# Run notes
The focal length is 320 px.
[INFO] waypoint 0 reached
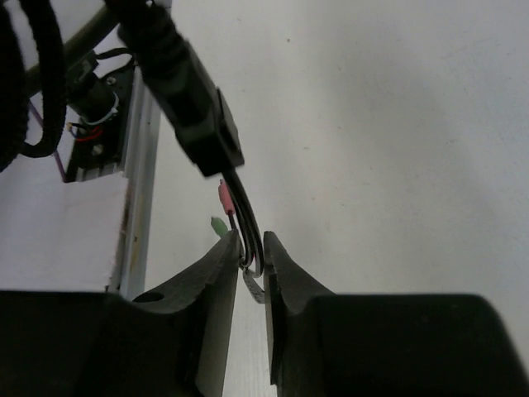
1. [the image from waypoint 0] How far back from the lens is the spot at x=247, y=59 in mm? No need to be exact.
The spot at x=247, y=59 sits about 484mm away.
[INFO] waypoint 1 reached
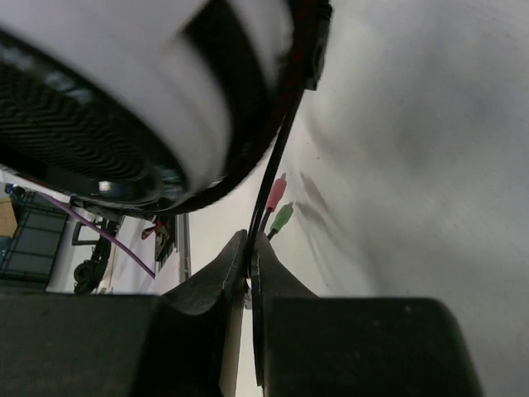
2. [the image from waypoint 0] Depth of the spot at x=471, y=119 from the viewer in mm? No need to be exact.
Roughly 328mm.
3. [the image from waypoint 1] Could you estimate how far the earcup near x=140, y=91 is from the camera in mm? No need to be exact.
It's 63mm away.
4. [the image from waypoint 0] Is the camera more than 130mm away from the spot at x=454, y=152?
yes
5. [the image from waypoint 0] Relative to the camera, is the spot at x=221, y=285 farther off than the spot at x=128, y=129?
no
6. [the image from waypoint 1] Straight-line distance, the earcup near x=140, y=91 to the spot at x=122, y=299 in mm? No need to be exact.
Best guess: 44mm.
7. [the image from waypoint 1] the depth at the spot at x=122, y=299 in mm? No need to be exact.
About 34mm.
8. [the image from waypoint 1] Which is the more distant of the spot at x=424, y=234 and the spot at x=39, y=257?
I'd go with the spot at x=39, y=257.
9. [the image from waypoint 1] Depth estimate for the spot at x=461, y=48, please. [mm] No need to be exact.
Estimated at 149mm.
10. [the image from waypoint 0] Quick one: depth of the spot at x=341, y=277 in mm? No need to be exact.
It's 298mm away.
